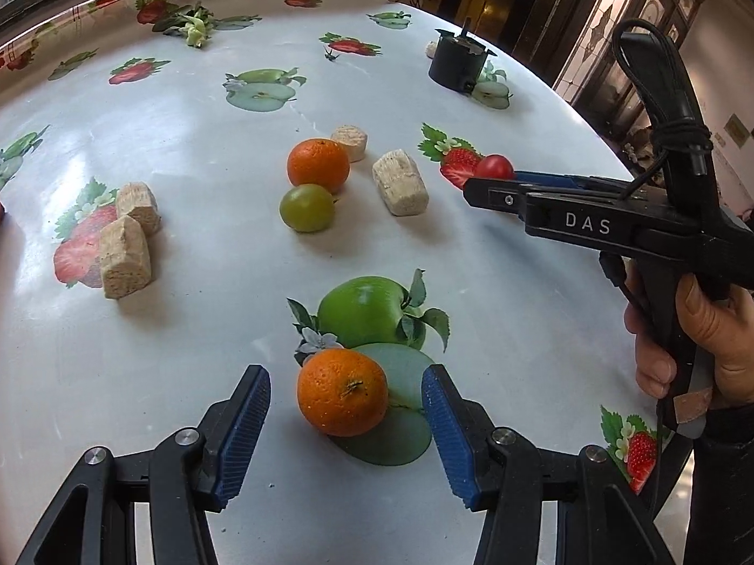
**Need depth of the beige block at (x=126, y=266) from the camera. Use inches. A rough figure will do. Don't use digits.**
five inches

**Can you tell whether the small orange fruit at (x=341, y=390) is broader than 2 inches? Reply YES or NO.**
NO

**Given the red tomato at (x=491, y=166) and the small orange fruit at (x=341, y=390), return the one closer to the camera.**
the small orange fruit

